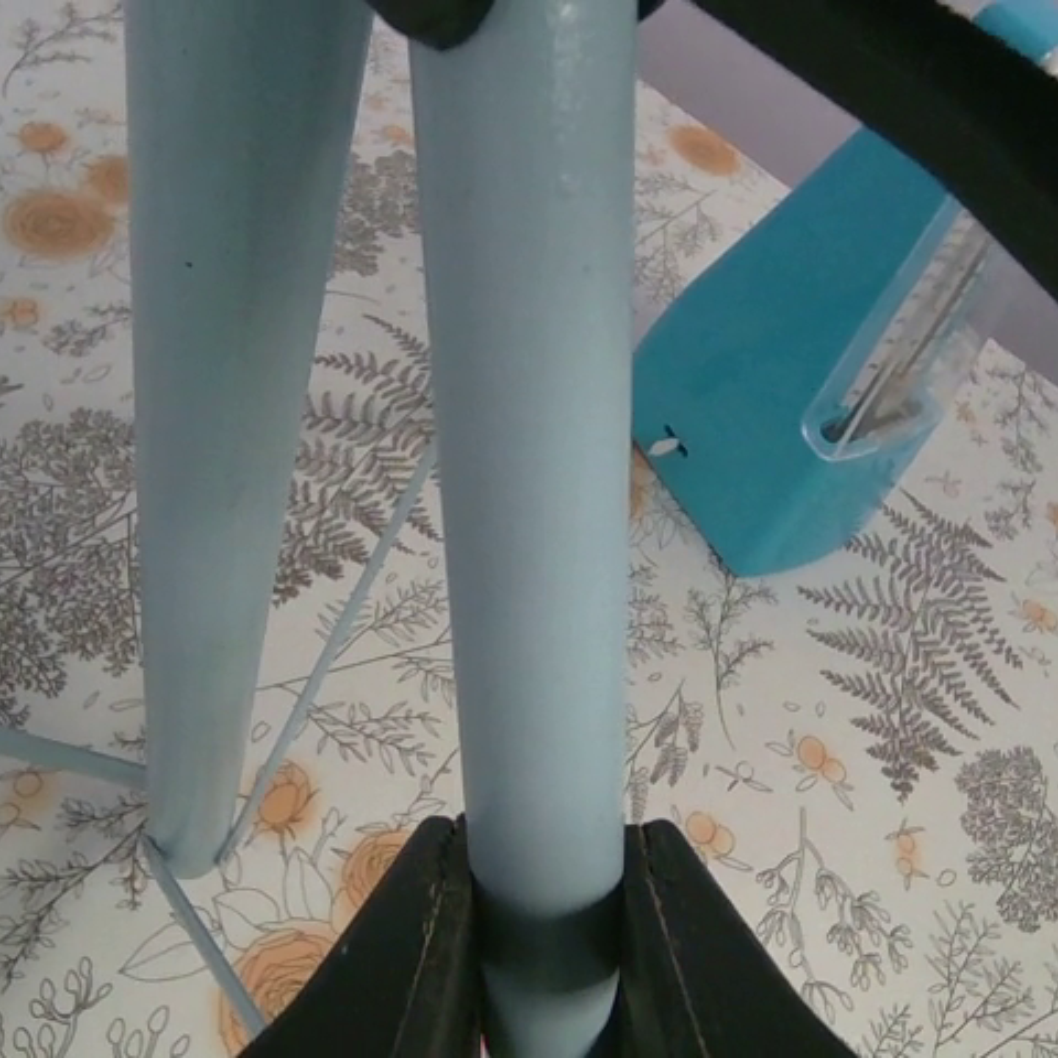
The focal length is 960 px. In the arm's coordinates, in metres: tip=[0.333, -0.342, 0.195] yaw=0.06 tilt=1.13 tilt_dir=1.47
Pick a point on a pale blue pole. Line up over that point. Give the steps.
Pale blue pole: pixel (525, 93)
Where the gripper would land: (551, 871)
Offset right in the picture ≈ -0.022 m
Offset up in the picture ≈ 0.019 m
Picture right, in the arm's axes = (cos(yaw), sin(yaw)) = (cos(0.06), sin(0.06)) = (0.998, 0.060)
Picture up, in the arm's axes = (-sin(yaw), cos(yaw)) = (-0.060, 0.998)
Move = offset right * picture right + offset up * picture up = -0.022 * (0.998, 0.060) + 0.019 * (-0.060, 0.998) = (-0.023, 0.018) m
New position = tip + move = (0.333, -0.342) + (-0.023, 0.018) = (0.310, -0.324) m
Distance to move = sqrt((-0.023)^2 + 0.018^2) = 0.029 m
Lined up before moving (within 0.02 m)? 0.029 >= 0.02, so no
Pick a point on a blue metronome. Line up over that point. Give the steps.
Blue metronome: pixel (805, 358)
Where the gripper would land: (551, 871)
Offset right in the picture ≈ 0.126 m
Offset up in the picture ≈ 0.220 m
Picture right, in the arm's axes = (cos(yaw), sin(yaw)) = (cos(0.06), sin(0.06)) = (0.998, 0.060)
Picture up, in the arm's axes = (-sin(yaw), cos(yaw)) = (-0.060, 0.998)
Move = offset right * picture right + offset up * picture up = 0.126 * (0.998, 0.060) + 0.220 * (-0.060, 0.998) = (0.113, 0.227) m
New position = tip + move = (0.333, -0.342) + (0.113, 0.227) = (0.446, -0.115) m
Distance to move = sqrt(0.113^2 + 0.227^2) = 0.254 m
Lined up before moving (within 0.02 m)? 0.254 >= 0.02, so no
